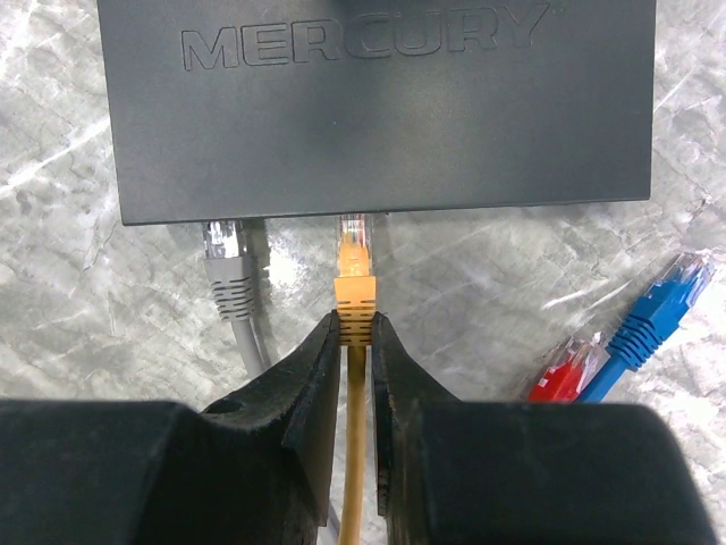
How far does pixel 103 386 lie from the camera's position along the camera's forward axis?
0.17 m

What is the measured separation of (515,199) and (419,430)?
11.1 centimetres

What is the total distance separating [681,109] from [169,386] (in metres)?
0.21

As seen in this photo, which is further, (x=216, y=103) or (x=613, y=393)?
(x=613, y=393)

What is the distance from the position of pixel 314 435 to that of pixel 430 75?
101 mm

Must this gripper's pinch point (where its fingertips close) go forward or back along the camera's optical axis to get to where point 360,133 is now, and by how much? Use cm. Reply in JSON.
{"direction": "back", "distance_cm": 1.9}

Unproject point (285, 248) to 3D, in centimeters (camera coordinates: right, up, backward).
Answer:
(-3.1, 0.8, -16.1)

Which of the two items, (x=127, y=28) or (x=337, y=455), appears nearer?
(x=127, y=28)

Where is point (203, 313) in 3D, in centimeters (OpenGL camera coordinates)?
(-6.3, -1.6, -16.6)

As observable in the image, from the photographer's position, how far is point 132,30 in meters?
0.13

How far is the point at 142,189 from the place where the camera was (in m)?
0.14

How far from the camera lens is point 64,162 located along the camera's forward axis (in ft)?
0.53

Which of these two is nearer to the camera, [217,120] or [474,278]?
[217,120]

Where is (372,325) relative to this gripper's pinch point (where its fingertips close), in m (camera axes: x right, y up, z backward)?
(0.006, 0.002, 0.013)

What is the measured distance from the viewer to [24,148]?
0.531 feet

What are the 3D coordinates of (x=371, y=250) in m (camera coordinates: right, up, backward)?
(0.000, 0.007, -0.159)

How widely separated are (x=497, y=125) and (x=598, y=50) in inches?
1.34

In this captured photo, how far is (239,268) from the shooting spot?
14.9 centimetres

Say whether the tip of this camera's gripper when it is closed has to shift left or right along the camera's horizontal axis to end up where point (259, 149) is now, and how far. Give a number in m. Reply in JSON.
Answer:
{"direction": "left", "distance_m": 0.028}

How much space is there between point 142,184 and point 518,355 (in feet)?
0.46

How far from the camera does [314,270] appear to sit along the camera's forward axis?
0.531 feet

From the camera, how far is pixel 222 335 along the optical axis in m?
0.17

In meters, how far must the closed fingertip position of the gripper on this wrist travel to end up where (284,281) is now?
0.03

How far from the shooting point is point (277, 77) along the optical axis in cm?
12.9

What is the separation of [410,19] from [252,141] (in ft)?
0.19
